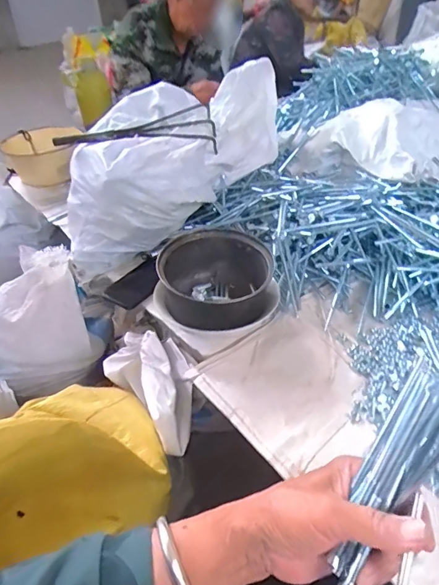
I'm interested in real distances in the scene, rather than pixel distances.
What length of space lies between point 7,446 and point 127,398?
24.3 centimetres

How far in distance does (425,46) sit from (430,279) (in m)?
0.723

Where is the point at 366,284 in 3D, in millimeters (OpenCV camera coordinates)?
(261, -15, 760)

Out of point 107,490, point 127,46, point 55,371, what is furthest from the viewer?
point 127,46

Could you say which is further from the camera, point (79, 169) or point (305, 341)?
point (79, 169)

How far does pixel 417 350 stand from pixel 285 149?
0.545 m

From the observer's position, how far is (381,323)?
676 millimetres

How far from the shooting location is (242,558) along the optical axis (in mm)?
306

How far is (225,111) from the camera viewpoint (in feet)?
2.793

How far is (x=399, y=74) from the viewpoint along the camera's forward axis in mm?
1018

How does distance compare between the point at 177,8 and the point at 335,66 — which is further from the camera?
the point at 177,8

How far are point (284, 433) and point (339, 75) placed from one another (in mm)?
871

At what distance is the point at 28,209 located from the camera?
3.666 ft

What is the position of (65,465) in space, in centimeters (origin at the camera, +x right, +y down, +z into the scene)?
(-19.5, 22.0, 54.5)

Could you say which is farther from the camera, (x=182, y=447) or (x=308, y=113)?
(x=308, y=113)

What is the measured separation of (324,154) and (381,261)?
286 mm

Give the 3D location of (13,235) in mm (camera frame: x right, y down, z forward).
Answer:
(-559, -155, 1166)

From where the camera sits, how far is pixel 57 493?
544 mm

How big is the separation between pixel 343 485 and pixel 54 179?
111.7 centimetres

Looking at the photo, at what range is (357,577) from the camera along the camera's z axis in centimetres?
28.3

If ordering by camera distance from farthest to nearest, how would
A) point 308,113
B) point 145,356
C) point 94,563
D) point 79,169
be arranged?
point 308,113 > point 79,169 > point 145,356 > point 94,563

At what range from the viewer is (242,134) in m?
0.883

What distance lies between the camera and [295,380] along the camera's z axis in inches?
23.47
